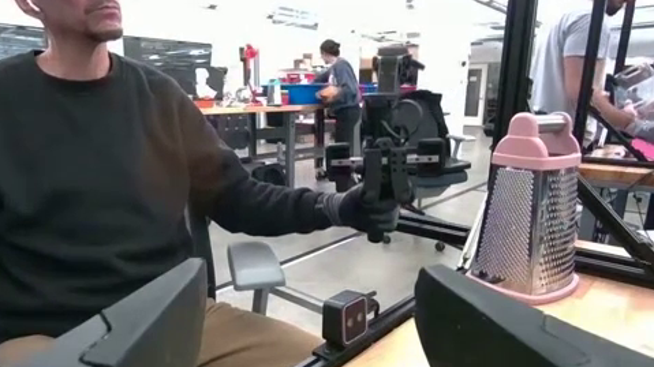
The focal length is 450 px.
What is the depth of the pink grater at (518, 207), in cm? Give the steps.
Actual size ≈ 11.8 cm
Endpoints: (486, 206), (577, 209)
Size in the image = √((577 - 486)² + (209 - 206)²) = 91 px
Depth = focal length × actual size / size in the image = 450 × 11.8 / 91 = 58.4 cm
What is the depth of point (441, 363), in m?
0.09
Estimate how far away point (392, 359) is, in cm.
46.1
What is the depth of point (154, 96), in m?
0.72
